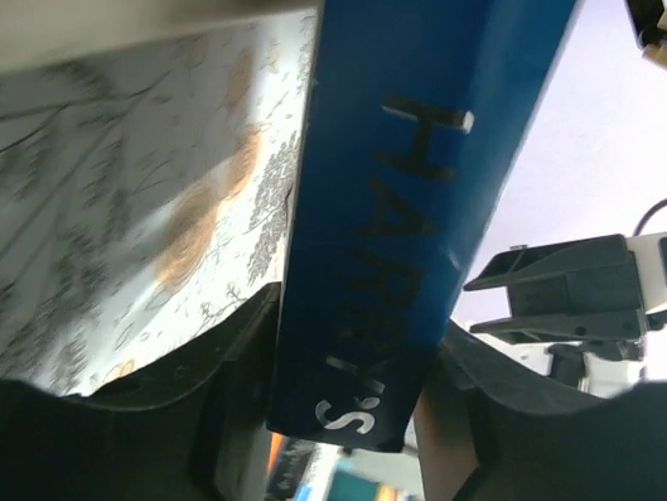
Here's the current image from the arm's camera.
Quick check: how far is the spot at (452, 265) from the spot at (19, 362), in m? about 0.095 meters
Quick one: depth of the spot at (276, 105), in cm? about 21.0 centimeters
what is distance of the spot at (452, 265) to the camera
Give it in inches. about 3.3 inches
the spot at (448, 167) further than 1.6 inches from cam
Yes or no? yes
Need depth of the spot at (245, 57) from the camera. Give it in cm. about 16.2 centimeters
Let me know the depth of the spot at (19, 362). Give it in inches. about 4.3 inches
